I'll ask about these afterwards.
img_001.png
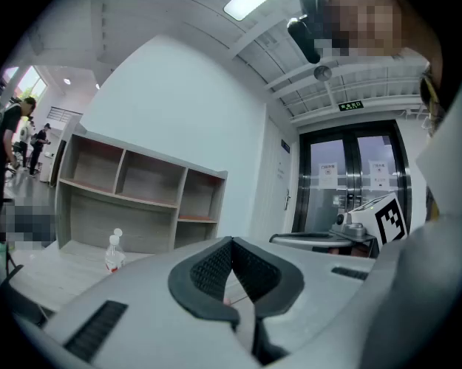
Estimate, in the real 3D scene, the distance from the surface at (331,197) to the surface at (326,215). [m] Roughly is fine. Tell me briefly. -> Around 0.3 m, point to point.
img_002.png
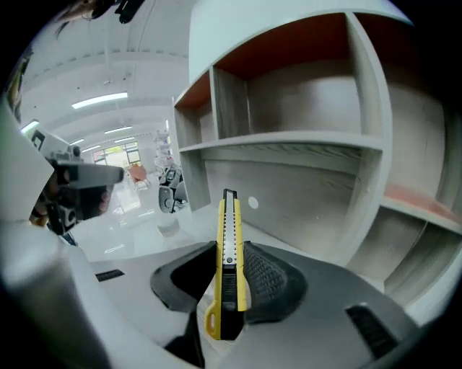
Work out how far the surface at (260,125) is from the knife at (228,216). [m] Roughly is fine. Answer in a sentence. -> I'd say 0.3 m.
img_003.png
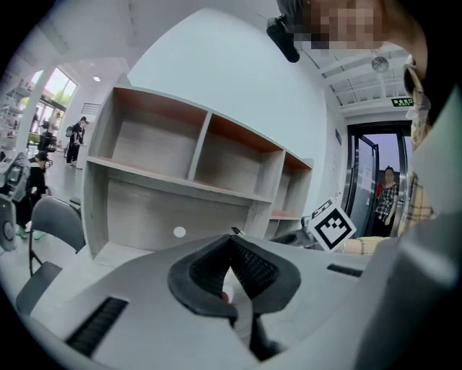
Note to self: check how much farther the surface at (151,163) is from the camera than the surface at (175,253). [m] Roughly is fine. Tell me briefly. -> Close to 0.3 m.
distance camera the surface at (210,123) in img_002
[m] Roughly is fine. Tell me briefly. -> 0.5 m.
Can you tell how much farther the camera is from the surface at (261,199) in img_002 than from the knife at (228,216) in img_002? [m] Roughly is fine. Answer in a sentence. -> I'd say 0.3 m.
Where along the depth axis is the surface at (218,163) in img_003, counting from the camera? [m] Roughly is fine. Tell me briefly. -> 0.4 m from the camera.
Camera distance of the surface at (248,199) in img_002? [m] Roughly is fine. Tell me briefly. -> Close to 0.4 m.
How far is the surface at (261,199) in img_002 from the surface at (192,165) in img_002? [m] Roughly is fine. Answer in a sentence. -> They're about 0.4 m apart.
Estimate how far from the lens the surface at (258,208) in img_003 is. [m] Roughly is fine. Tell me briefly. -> Estimated at 0.5 m.
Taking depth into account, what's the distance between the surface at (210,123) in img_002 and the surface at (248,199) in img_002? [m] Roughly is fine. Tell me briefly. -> Looks like 0.4 m.
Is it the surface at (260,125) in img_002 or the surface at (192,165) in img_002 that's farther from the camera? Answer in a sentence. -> The surface at (192,165) in img_002 is more distant.
